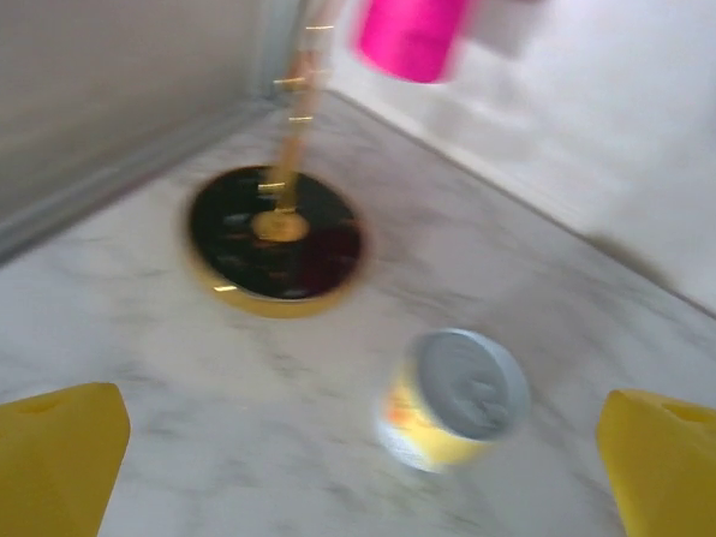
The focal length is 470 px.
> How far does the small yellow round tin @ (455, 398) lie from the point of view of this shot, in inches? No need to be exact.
11
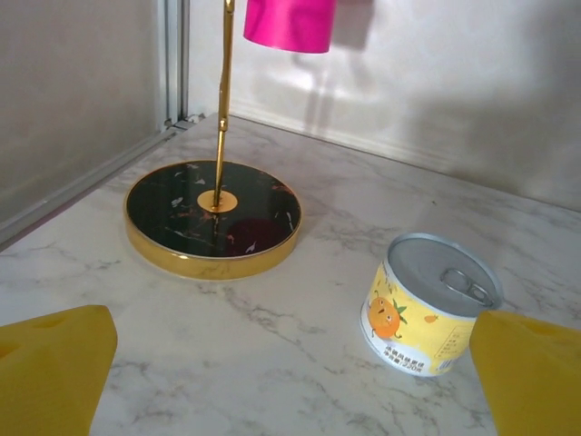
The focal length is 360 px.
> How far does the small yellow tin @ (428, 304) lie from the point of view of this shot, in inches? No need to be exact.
8
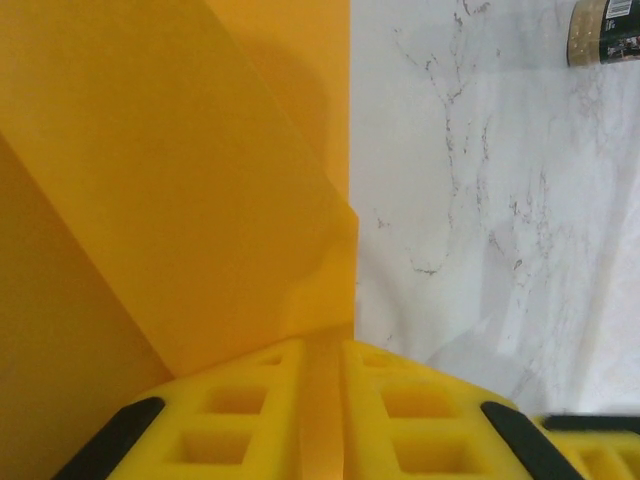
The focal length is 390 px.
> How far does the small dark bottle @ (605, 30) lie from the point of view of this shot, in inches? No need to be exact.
9
